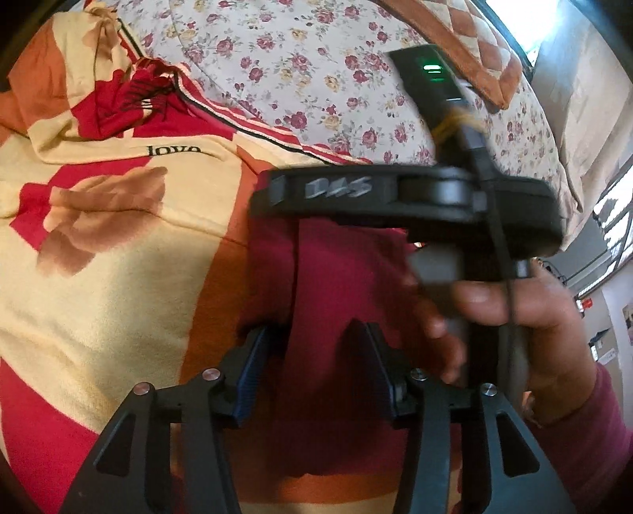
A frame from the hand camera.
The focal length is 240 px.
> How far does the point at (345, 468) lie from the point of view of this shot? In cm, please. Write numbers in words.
Nine centimetres
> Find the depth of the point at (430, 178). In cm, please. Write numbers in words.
Eight centimetres
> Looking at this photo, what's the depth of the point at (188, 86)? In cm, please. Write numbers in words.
Twenty-one centimetres
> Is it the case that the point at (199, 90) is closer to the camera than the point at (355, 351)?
No
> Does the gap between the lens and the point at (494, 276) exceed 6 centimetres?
Yes
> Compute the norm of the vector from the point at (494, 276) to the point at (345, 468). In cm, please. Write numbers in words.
Twelve centimetres
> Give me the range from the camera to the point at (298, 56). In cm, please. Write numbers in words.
Twenty-five centimetres
